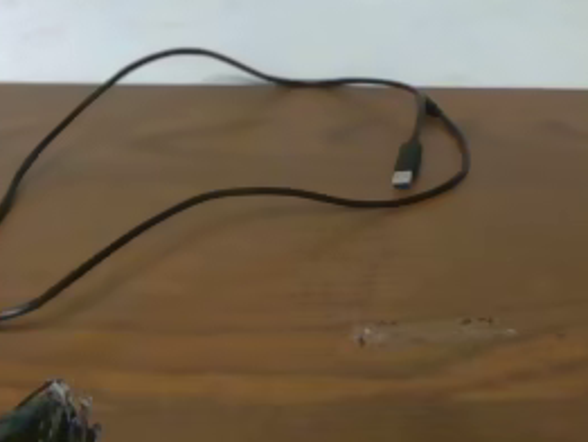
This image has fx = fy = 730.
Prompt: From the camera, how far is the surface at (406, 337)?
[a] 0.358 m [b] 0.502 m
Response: a

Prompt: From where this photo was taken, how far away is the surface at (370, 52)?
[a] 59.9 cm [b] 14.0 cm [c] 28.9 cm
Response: a

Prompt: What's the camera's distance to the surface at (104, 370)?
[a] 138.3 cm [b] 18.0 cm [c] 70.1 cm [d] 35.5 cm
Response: d

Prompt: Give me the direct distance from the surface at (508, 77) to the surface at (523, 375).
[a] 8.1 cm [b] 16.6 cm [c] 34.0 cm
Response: c

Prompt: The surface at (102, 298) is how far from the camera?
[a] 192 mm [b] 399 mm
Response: b

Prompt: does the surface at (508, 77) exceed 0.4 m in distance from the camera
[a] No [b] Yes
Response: b

